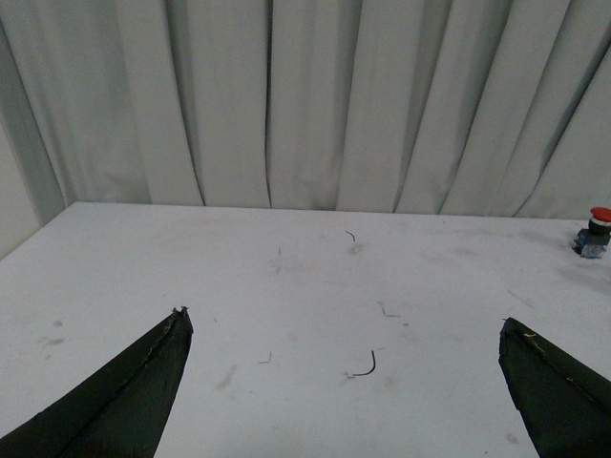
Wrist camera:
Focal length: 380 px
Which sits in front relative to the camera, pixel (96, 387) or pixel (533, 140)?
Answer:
Pixel (96, 387)
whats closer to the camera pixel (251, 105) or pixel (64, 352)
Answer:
Pixel (64, 352)
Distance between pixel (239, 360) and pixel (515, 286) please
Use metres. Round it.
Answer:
~0.39 m
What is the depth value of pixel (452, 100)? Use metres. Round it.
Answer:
~0.57 m
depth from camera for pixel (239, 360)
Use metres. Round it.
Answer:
~0.41 m
